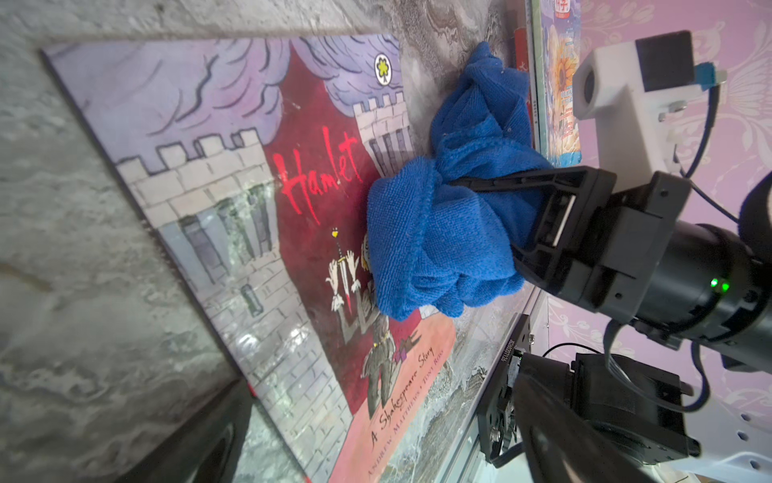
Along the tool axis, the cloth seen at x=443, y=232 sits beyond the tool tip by 6.1 cm.
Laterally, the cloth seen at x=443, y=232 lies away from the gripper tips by 3.0 cm right.
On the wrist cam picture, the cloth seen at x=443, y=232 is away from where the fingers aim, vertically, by 2.8 cm up.
